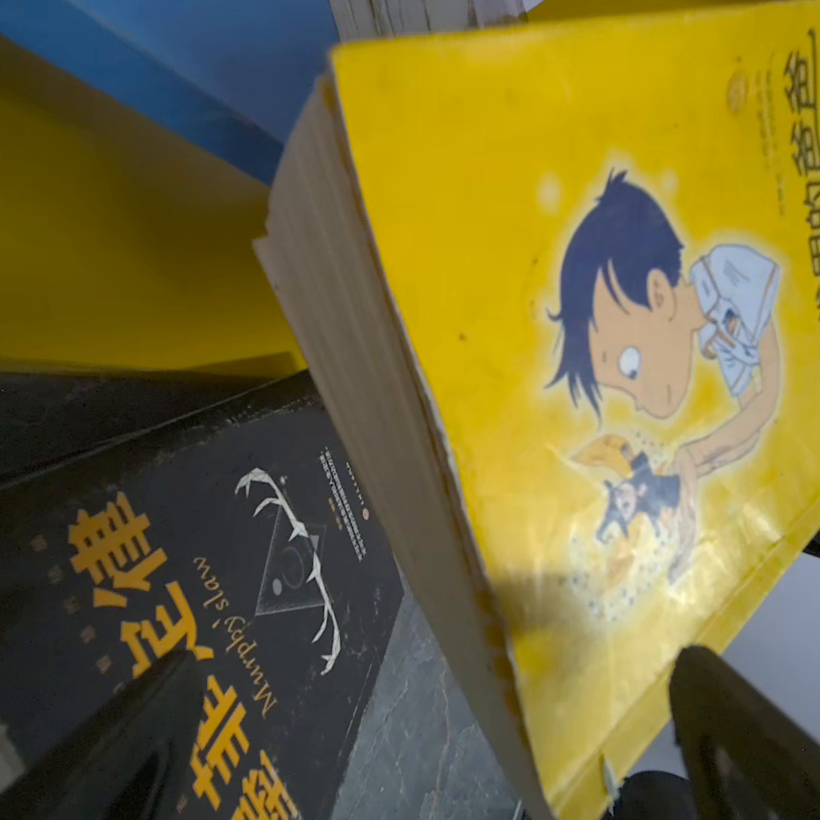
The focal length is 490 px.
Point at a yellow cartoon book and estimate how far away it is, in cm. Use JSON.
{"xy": [589, 248], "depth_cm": 9.3}
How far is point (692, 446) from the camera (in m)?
0.114
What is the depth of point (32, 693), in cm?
10.5
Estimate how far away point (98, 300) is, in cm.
20.6
